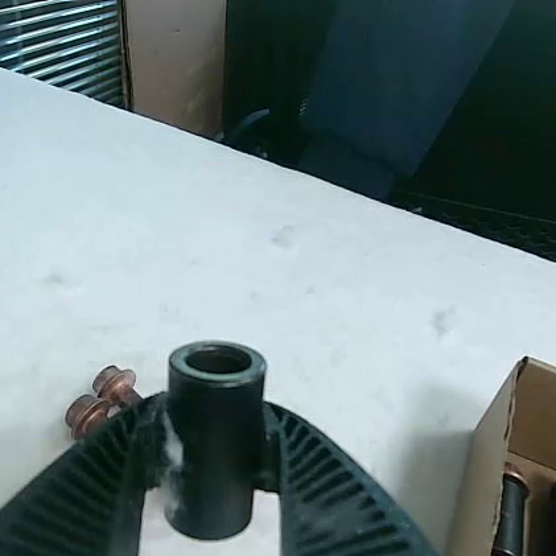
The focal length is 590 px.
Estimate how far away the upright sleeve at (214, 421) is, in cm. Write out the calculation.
Physical size ≈ 4.3 cm
Opposite edges: (206, 538), (221, 341)
Size in pixels = √((221 - 206)² + (538 - 341)²) = 198 px
Distance = focal length × physical size / size in pixels = 590 × 4.3 / 198 = 12.8 cm
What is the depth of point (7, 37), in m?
0.94
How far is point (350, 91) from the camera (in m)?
0.46
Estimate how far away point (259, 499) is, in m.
0.24
